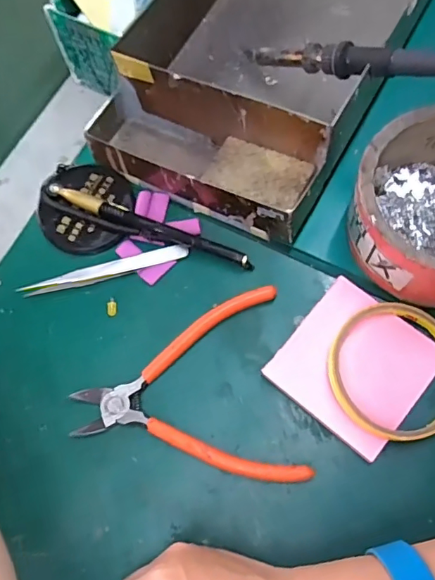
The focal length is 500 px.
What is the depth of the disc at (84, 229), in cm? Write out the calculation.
Edge pixels: (37, 208), (133, 208)
Actual span across the line of sight ≈ 6.9 cm
Apparent span = 133 − 37 = 96 px
Depth = focal length × actual span / apparent span = 500 × 6.9 / 96 = 35.9 cm
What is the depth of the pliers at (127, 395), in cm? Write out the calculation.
Edge pixels: (69, 396), (314, 474)
Actual span across the line of sight ≈ 16.2 cm
Apparent span = √((314 − 69)² + (474 − 396)²) = 257 px
Depth = focal length × actual span / apparent span = 500 × 16.2 / 257 = 31.5 cm
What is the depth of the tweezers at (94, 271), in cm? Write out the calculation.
Edge pixels: (21, 292), (189, 250)
Actual span across the line of sight ≈ 12.0 cm
Apparent span = √((189 − 21)² + (292 − 250)²) = 173 px
Depth = focal length × actual span / apparent span = 500 × 12.0 / 173 = 34.7 cm
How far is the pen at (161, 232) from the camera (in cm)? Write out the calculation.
Edge pixels: (44, 191), (251, 269)
Actual span across the line of sight ≈ 15.4 cm
Apparent span = √((251 − 44)² + (269 − 191)²) = 221 px
Depth = focal length × actual span / apparent span = 500 × 15.4 / 221 = 34.8 cm
